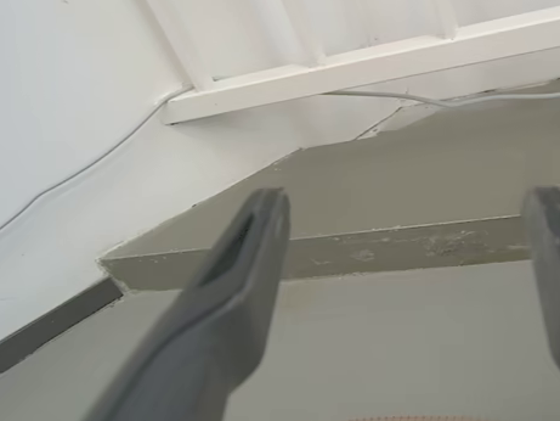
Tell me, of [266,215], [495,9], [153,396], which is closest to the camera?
[153,396]

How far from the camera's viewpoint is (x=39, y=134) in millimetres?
910

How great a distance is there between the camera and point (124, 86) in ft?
3.022

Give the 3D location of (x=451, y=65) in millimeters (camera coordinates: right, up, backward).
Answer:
(220, 186, -728)

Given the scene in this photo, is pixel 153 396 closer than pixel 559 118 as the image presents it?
Yes

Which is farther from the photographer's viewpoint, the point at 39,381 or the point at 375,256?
the point at 39,381

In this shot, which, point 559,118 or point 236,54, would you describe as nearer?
point 559,118

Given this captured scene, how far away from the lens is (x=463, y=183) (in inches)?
30.73

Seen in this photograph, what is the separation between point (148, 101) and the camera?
94.3 centimetres

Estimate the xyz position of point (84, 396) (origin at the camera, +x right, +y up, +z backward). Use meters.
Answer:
(-0.263, -0.254, -0.900)

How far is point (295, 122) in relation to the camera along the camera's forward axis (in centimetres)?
104.2

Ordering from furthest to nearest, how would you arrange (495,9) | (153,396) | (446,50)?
(495,9), (446,50), (153,396)

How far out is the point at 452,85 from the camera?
0.970 metres

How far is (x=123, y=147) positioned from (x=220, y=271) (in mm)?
903

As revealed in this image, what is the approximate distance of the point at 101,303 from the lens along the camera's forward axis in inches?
41.50

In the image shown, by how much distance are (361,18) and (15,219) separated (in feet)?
2.048

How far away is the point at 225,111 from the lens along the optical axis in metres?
0.912

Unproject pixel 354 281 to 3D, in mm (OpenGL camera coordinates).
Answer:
(105, -99, -832)

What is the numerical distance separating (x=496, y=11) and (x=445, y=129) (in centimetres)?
21.5

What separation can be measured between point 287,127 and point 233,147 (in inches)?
3.88

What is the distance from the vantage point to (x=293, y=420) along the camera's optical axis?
0.700 meters

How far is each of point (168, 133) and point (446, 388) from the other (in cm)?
58.1

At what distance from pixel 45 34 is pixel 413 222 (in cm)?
56.2
